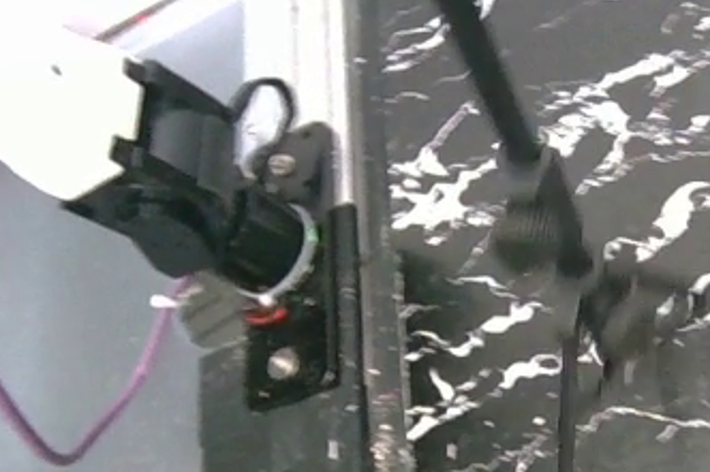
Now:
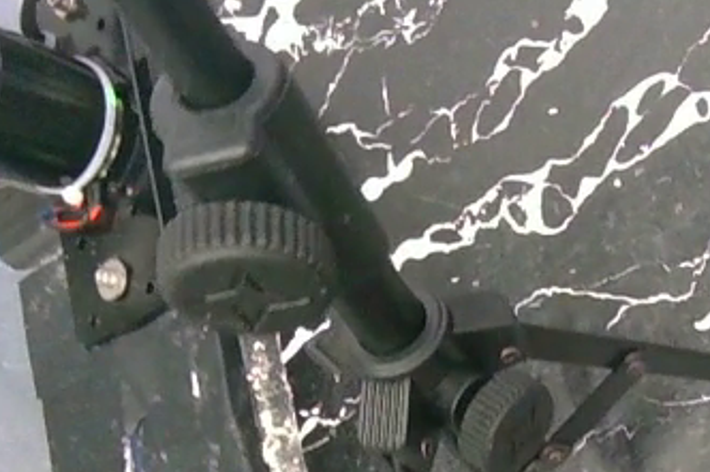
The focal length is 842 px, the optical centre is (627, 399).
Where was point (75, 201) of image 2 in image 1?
[267, 303]
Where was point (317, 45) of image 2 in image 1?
[471, 220]
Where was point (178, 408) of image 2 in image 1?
[316, 466]
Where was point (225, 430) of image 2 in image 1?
out of view
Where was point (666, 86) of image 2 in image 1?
out of view
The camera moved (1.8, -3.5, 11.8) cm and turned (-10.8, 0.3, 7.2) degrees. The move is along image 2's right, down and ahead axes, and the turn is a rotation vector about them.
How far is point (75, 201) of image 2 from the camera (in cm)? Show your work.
In image 1: (267, 303)
Lens distortion: too large to triangulate
Estimated depth: about 39.2 cm
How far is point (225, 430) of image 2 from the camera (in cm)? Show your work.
In image 1: out of view, so can't triangulate
Estimated depth: about 36.7 cm
